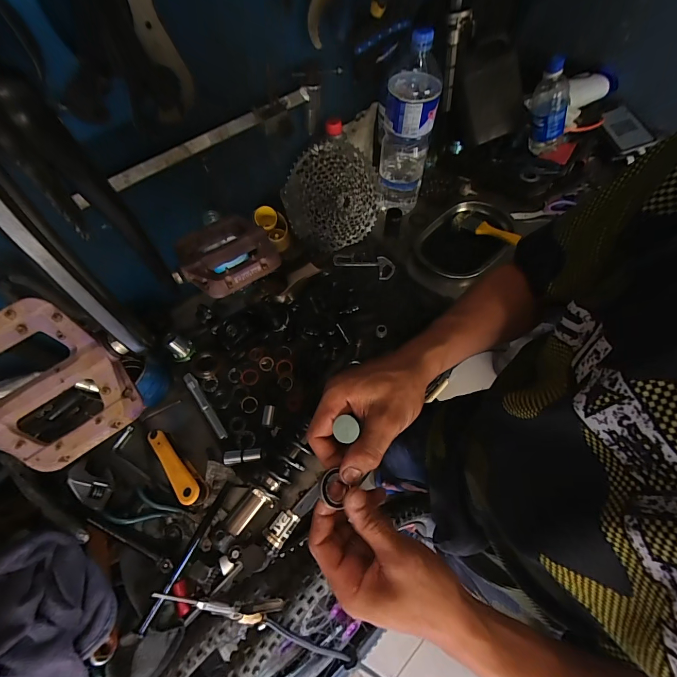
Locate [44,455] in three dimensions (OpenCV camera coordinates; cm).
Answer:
(-20.7, 8.3, 23.7)

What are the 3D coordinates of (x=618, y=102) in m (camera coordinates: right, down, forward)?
(0.657, -0.553, 0.787)

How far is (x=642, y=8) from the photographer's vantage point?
0.652m

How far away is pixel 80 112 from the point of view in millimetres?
363

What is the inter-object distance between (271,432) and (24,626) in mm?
320

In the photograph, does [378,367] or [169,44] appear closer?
[378,367]

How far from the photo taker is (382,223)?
730 mm

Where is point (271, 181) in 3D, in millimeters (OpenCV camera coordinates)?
(-121, -284, 606)

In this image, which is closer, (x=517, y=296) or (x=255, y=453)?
(x=517, y=296)

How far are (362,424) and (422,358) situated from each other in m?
0.081

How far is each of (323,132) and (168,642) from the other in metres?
0.792

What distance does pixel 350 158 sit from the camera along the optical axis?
0.635 m

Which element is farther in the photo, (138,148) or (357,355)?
(357,355)

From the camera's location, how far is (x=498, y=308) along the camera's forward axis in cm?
36.2

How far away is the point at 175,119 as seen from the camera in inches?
17.49

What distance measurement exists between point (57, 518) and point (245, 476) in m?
0.224

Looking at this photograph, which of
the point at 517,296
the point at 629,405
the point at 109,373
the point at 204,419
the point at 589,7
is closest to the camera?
the point at 629,405

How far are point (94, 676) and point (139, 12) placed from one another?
0.744 metres

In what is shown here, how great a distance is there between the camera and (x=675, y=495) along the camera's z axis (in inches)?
7.46

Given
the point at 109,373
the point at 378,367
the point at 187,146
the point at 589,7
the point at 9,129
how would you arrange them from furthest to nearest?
the point at 589,7, the point at 187,146, the point at 378,367, the point at 109,373, the point at 9,129

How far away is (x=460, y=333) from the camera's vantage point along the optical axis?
1.105ft

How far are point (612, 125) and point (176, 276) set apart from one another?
0.995 meters

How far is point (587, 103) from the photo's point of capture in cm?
77.0
